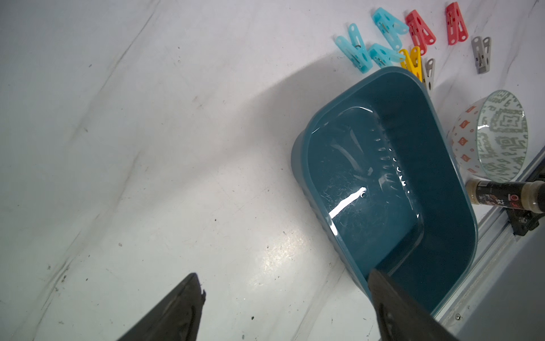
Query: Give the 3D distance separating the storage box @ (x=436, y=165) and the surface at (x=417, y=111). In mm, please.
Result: 66 mm
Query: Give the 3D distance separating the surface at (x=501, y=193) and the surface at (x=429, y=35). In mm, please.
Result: 244 mm
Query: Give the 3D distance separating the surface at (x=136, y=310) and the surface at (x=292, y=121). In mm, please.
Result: 234 mm
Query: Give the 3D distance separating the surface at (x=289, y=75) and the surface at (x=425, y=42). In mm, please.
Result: 229 mm
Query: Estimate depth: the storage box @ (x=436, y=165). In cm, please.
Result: 22.4 cm
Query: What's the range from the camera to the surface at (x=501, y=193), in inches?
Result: 11.2 in
